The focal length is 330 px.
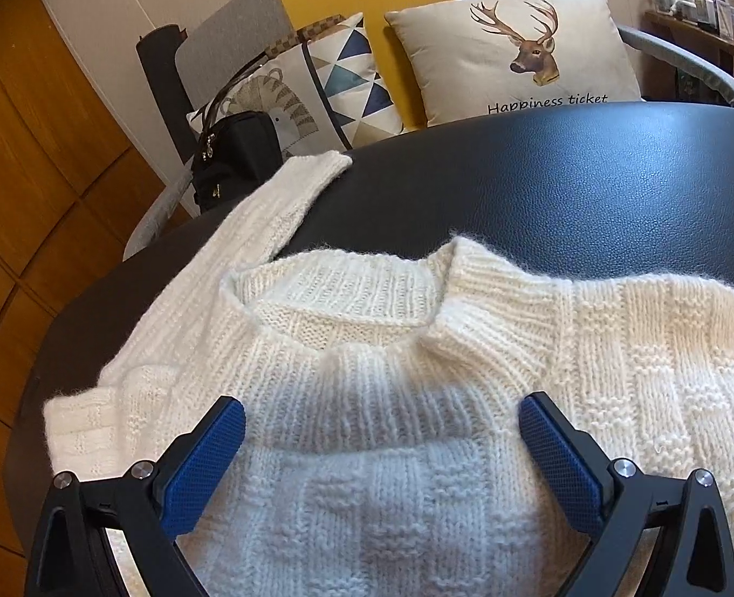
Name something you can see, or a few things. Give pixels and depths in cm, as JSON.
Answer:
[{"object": "cushions", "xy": [514, 52], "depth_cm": 46.2}, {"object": "black table", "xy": [601, 187], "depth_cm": 15.5}, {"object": "black bag", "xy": [237, 151], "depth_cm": 58.2}, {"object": "sweater", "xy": [439, 429], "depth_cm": 10.6}]

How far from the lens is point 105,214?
3.045ft

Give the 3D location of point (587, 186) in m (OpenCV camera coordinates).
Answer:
(0.131, -0.068, 0.159)

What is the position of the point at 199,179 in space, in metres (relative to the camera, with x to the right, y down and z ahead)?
(-0.409, -0.289, 0.699)

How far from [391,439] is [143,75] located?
56.26 inches

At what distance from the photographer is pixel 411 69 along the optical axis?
619mm

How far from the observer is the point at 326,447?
0.375 ft

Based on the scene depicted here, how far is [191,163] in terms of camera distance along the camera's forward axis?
74.4 cm

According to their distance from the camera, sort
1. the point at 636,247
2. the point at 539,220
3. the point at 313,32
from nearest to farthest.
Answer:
1. the point at 636,247
2. the point at 539,220
3. the point at 313,32

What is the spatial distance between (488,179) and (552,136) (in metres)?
0.075

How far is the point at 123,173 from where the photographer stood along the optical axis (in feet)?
3.326

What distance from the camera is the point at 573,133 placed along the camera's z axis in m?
0.196

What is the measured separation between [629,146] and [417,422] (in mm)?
235

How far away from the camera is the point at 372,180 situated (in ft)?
0.808

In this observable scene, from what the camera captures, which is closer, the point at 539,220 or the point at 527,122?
the point at 539,220

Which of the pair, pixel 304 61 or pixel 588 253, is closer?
pixel 588 253

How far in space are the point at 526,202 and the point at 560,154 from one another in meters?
0.062

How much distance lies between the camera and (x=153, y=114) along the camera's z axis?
0.965m
